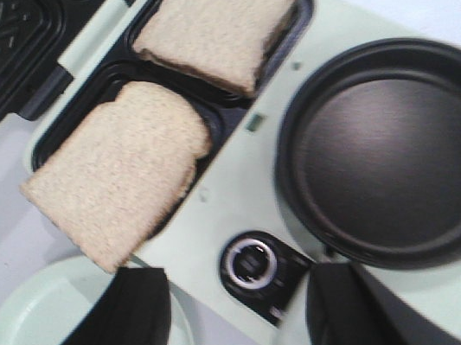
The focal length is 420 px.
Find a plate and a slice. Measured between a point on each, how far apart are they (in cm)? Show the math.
Plate: pixel (48, 304), depth: about 37.1 cm
Slice: pixel (124, 168), depth: about 32.3 cm
Offset in the image plane: about 13.9 cm
Depth offset = 37.1 - 32.3 = 4.8 cm
Distance = sqrt(offset in the image plane^2 + depth offset^2) = sqrt(13.9^2 + 4.8^2) = 14.7 cm
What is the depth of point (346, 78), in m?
0.319
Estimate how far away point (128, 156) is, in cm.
32.5
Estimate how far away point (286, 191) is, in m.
0.290
